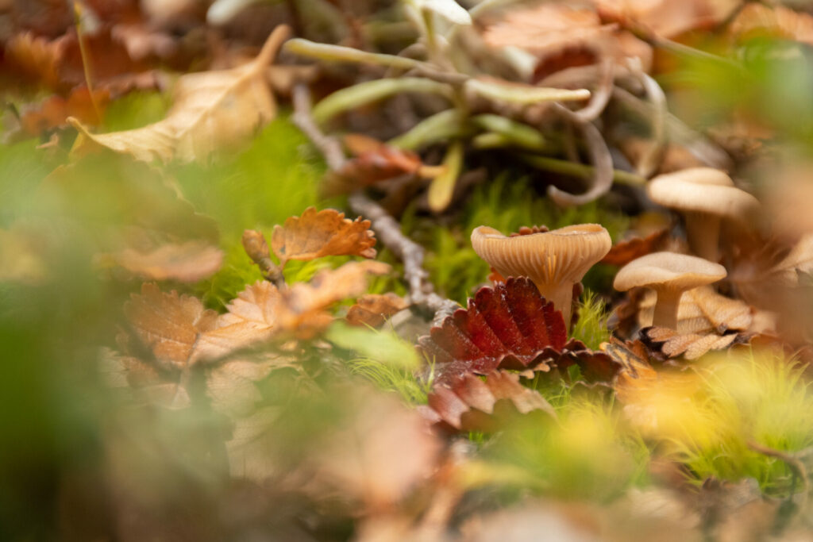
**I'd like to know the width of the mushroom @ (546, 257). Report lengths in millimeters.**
approx. 17 mm

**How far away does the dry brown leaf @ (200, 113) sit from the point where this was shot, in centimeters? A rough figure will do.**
approx. 16 cm

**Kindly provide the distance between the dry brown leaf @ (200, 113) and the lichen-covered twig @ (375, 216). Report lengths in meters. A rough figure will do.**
approx. 0.04 m

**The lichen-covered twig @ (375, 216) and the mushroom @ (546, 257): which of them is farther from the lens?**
the lichen-covered twig

